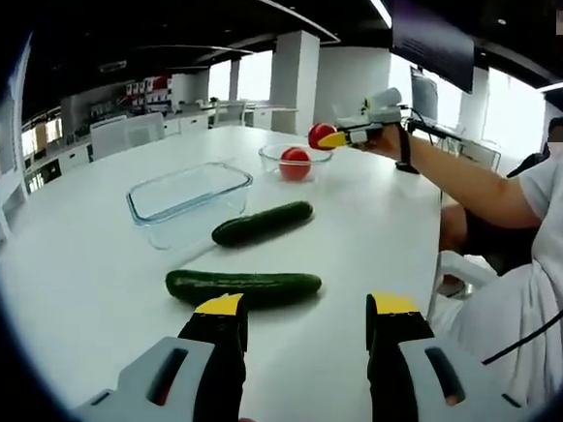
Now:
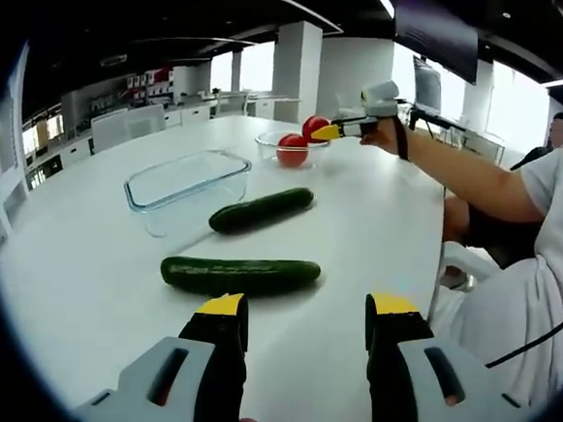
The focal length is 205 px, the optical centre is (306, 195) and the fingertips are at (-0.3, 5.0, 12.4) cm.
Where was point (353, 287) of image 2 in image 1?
[352, 297]
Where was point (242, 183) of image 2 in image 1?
[243, 197]
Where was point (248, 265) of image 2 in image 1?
[252, 279]
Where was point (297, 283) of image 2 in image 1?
[299, 294]
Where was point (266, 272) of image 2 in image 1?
[269, 285]
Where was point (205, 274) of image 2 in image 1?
[211, 287]
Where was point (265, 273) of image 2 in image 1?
[268, 286]
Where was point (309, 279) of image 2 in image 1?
[311, 290]
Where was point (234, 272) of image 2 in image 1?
[239, 285]
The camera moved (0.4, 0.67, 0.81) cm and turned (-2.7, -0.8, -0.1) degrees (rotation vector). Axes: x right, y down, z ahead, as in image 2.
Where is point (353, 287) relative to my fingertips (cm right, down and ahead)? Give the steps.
Match in image 1: (352, 297)
Lens distortion: too large to triangulate
Depth ≈ 19.2 cm
Right of the camera ≈ 4.8 cm
Down from the camera ≈ 9.5 cm
From the fingertips = (right, down, depth) - fingertips = (4.8, 9.5, 19.2) - (-0.3, 5.0, 12.4) = (5.1, 4.5, 6.8) cm
Between the fingers? no
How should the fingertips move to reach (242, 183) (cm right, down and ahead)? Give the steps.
Match in image 1: (243, 197)
Lens distortion: small
Corrected for the turn = (243, 197) rotated by (2.7, 0.8, 0.1) degrees = (246, 187)
Shift in x = 246 - 242 = 4 px, too small to triangulate
Depth ≈ 29.8 cm
Right of the camera ≈ -9.5 cm
Down from the camera ≈ -1.8 cm
From the fingertips = (right, down, depth) - fingertips = (-9.5, -1.8, 29.8) - (-0.3, 5.0, 12.4) = (-9.2, -6.8, 17.4) cm
Between the fingers? no
